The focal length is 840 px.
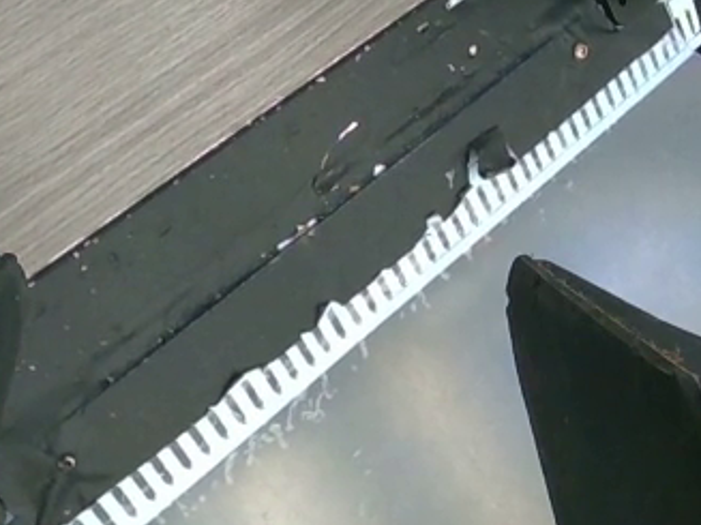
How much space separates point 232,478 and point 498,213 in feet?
0.662

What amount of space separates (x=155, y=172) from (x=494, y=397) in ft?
0.789

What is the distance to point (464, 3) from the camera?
0.444 metres

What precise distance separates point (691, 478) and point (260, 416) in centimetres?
34.2

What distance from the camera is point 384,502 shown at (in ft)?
1.540

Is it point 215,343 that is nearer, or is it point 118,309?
point 118,309

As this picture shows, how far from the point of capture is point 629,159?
0.525 metres

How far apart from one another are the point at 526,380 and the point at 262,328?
0.909 feet

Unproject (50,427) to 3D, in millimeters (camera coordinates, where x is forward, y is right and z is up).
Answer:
(368, -132, -72)

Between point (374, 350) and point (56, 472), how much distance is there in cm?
16.8

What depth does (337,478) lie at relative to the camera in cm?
45.1

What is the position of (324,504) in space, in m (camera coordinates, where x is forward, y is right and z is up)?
(0.449, -0.014, -0.124)

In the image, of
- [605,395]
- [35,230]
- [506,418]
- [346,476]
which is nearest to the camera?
[605,395]

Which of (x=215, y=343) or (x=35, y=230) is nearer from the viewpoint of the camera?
(x=35, y=230)

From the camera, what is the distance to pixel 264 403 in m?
0.421

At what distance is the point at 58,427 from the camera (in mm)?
370

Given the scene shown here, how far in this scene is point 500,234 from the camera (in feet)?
1.580

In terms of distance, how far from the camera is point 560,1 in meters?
0.477

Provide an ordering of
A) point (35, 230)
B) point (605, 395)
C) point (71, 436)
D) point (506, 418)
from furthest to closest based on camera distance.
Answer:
point (506, 418) > point (71, 436) > point (35, 230) > point (605, 395)

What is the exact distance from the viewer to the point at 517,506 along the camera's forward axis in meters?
0.521

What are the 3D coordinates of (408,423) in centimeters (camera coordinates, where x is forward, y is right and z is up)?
(46.9, 3.0, -8.6)

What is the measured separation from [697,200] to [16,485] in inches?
17.41

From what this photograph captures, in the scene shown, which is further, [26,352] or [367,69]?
[367,69]
